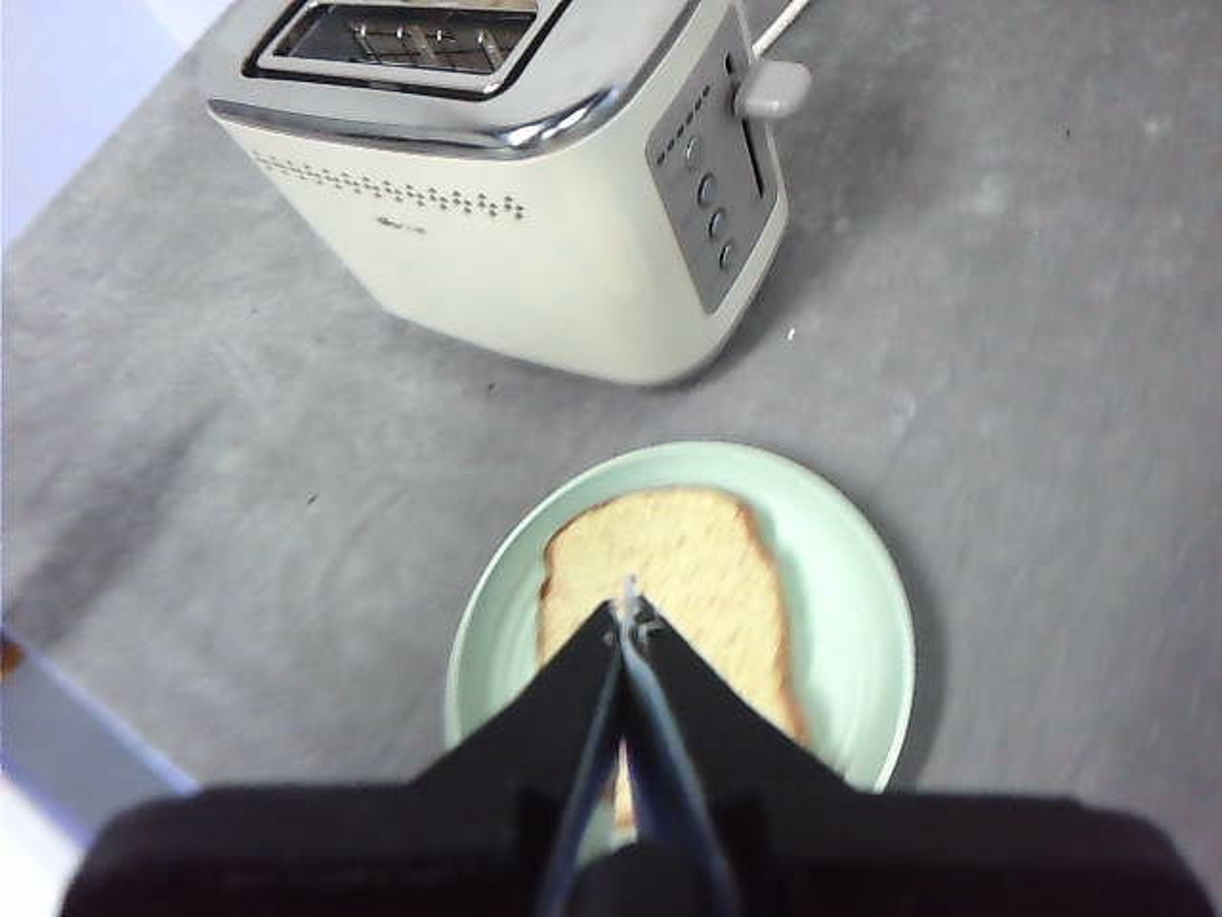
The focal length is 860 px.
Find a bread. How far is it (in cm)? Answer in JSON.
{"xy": [669, 574], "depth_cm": 38.6}
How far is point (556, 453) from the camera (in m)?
0.468
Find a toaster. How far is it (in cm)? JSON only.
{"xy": [516, 211], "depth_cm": 34.7}
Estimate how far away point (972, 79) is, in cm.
50.6
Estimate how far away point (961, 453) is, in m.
0.394
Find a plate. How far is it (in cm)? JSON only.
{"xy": [860, 612], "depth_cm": 36.6}
